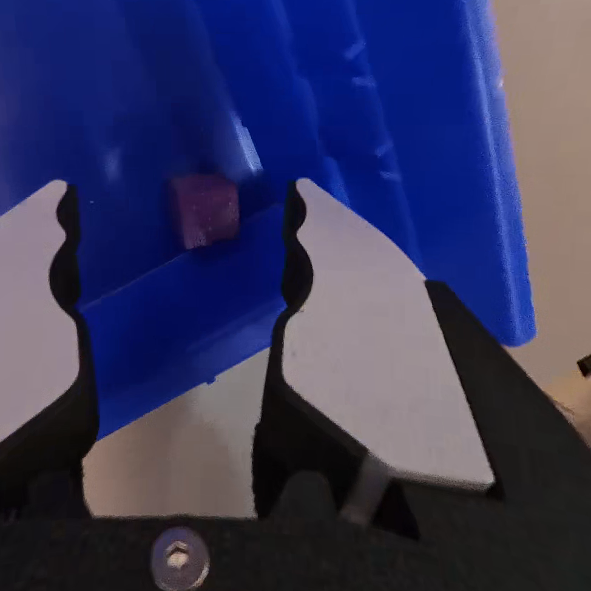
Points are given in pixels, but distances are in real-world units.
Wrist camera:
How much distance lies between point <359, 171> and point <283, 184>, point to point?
5.1 centimeters

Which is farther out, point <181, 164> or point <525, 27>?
point <525, 27>

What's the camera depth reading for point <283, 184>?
17.3 centimeters

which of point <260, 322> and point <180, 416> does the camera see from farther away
point <180, 416>

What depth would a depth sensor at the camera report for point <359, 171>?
12.7 centimeters

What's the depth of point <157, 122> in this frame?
15.6 centimeters

